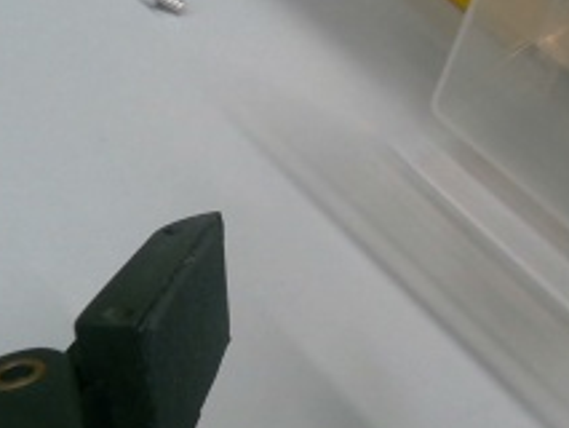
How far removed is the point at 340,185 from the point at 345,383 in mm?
68

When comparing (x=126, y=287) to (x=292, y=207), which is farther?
(x=292, y=207)

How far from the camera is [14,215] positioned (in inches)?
6.85

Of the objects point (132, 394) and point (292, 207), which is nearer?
point (132, 394)

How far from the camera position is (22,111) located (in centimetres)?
19.7

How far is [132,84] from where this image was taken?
210 millimetres

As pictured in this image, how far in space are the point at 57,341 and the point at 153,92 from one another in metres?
0.09

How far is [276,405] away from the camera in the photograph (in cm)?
15.0

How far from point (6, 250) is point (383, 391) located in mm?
110

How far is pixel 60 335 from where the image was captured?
0.15 meters

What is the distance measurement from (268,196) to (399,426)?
0.08 m

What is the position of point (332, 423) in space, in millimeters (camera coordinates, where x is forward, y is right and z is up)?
(149, 13, -54)

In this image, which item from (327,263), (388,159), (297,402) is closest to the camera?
(297,402)

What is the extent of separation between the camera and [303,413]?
0.15m

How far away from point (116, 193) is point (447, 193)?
0.357ft

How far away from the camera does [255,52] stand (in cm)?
22.8

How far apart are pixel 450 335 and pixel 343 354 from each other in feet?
0.11

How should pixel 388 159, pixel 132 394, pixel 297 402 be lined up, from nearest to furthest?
pixel 132 394 → pixel 297 402 → pixel 388 159

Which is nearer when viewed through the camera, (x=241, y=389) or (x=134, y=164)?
(x=241, y=389)

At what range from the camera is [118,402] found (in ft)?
0.23

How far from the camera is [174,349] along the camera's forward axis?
0.07 m

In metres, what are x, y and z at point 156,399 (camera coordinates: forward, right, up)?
(0.070, -0.015, -0.022)

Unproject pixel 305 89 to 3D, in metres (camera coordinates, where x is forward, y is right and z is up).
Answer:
(0.220, 0.009, 0.047)
